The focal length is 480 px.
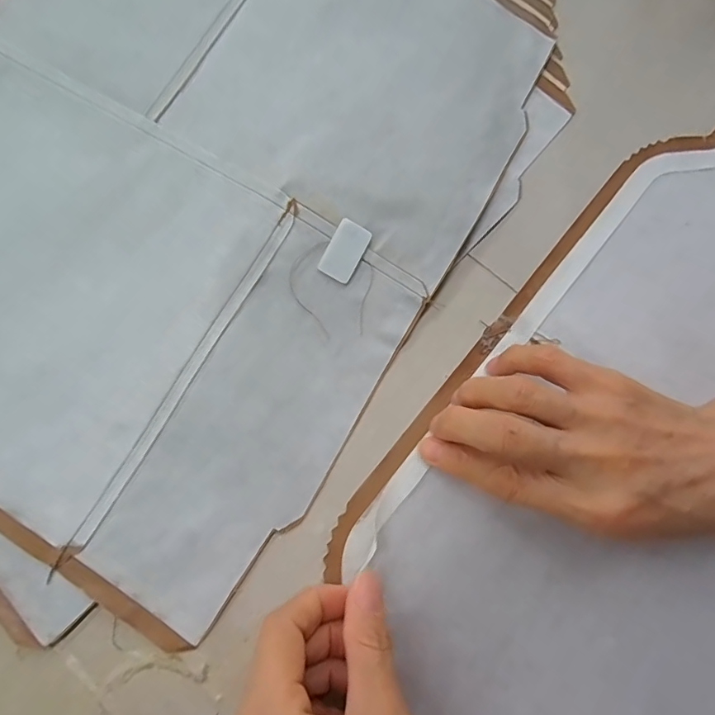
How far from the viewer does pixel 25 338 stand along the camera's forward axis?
0.25 meters

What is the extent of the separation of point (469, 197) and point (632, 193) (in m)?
0.10

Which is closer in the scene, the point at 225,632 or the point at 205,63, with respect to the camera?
the point at 225,632

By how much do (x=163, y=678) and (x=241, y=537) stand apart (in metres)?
0.07

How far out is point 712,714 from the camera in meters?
0.22

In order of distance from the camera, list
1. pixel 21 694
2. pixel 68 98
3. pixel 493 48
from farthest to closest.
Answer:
1. pixel 493 48
2. pixel 68 98
3. pixel 21 694

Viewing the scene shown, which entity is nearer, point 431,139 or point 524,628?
point 524,628

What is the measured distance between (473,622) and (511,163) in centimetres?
25.9

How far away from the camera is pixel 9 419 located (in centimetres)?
24.2

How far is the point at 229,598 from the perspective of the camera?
232 millimetres

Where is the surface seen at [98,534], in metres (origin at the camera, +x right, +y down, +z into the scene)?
(-0.127, 0.087, 0.234)

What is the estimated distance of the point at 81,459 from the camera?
239 mm

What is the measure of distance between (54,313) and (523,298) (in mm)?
257

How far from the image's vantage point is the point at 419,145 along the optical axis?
274 millimetres

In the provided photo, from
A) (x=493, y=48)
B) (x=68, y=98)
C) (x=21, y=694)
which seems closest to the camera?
(x=21, y=694)

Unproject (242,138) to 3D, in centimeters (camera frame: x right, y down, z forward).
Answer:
(-6.4, -12.2, 26.5)

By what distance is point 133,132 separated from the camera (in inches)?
10.48

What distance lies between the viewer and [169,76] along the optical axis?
0.897 feet

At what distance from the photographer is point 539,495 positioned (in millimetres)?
214

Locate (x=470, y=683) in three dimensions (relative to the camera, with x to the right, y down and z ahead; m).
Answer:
(0.053, 0.152, 0.223)

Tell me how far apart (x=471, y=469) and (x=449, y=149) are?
0.600ft

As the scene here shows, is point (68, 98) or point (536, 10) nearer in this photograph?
point (68, 98)

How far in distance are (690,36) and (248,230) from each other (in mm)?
354
